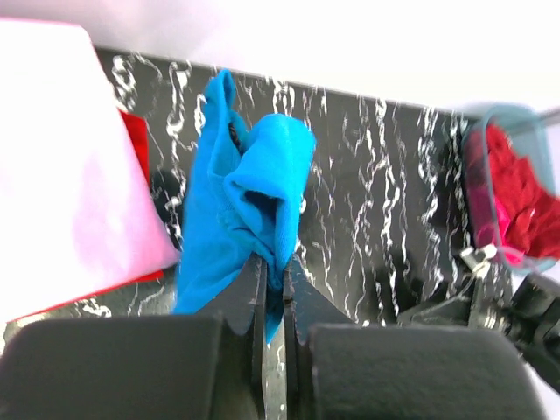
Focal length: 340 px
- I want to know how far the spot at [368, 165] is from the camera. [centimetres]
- About 62.3 cm from the camera.
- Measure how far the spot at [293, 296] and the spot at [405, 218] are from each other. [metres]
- ~0.611 m
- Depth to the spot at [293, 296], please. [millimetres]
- The camera is 90 mm from the spot at [293, 296].
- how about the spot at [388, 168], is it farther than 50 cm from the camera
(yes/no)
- yes
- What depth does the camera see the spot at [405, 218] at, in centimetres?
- Looks like 65.4 cm.
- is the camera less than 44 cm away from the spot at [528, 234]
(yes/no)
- no
